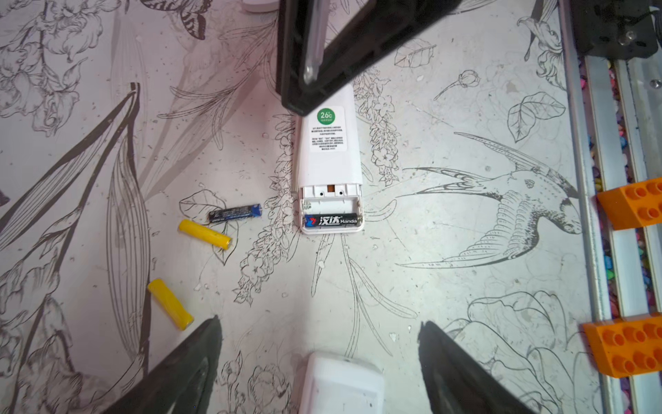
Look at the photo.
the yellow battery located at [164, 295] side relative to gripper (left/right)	left
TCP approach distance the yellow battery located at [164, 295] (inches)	3
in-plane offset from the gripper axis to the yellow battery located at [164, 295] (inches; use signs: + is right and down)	(-5, 2)
